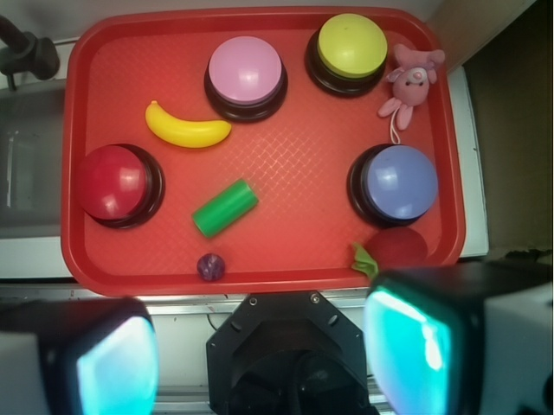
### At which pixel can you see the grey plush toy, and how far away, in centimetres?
I can't see the grey plush toy here.

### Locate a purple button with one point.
399,182

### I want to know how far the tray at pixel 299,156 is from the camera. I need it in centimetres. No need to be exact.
Its depth is about 30 cm.

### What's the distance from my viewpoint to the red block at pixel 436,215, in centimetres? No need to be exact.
I don't see the red block anywhere in the frame.

